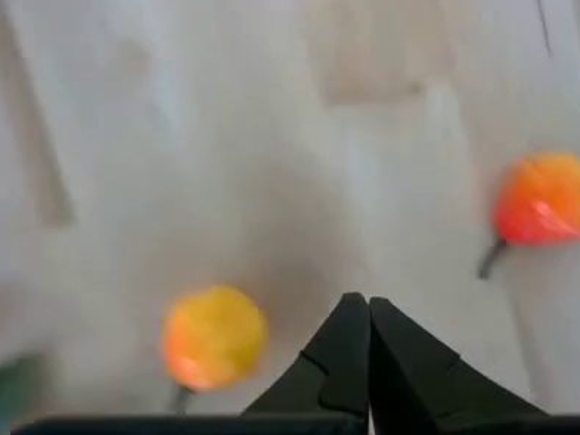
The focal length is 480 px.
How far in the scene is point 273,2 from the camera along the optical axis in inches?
6.13

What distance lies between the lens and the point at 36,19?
0.157 meters

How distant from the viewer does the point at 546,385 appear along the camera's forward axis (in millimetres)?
159

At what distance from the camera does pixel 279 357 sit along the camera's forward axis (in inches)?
6.28

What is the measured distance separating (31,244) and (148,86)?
0.063 meters

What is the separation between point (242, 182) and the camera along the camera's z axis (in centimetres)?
15.8

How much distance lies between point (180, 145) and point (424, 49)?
8.5 centimetres

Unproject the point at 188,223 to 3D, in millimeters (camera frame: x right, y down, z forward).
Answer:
(-33, 2, 158)

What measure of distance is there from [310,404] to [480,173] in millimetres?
121

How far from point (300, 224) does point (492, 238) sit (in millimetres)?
65

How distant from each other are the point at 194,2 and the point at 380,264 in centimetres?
10.4

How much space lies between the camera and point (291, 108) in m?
0.157

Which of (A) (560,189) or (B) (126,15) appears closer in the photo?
(A) (560,189)

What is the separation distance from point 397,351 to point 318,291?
8.3 cm

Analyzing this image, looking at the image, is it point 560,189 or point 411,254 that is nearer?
point 560,189

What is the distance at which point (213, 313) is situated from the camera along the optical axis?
138mm

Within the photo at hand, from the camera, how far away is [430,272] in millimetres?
158

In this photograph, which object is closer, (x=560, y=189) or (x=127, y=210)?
(x=560, y=189)

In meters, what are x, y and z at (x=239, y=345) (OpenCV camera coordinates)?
(-0.014, 0.036, 0.135)

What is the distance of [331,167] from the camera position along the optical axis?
0.516 feet

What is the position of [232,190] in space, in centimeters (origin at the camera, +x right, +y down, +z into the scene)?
(-1.8, -0.9, 15.8)
